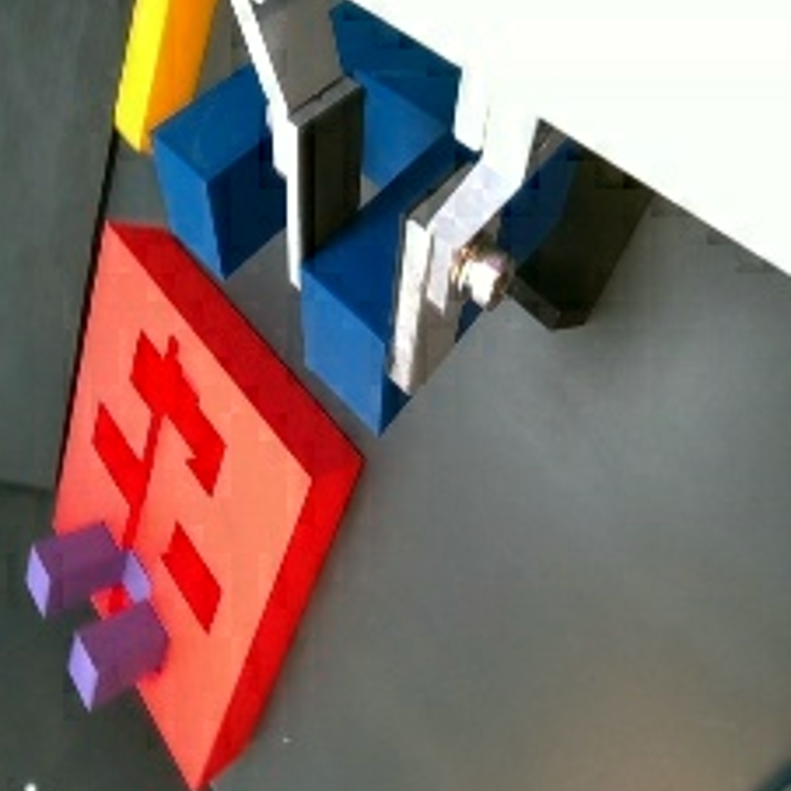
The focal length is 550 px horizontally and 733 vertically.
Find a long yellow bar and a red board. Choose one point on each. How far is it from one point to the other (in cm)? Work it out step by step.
Long yellow bar: at (176, 5), depth ~ 36.8 cm
Red board: at (194, 446), depth ~ 38.7 cm
Gap across the image ~ 22.5 cm
Depth gap = 38.7 - 36.8 = 1.9 cm
Straight-line distance = sqrt(gap across the image**2 + depth gap**2) = sqrt(22.5**2 + 1.9**2) = 22.6 cm
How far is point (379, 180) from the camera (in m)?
0.215
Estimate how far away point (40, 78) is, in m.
0.446
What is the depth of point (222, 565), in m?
0.356
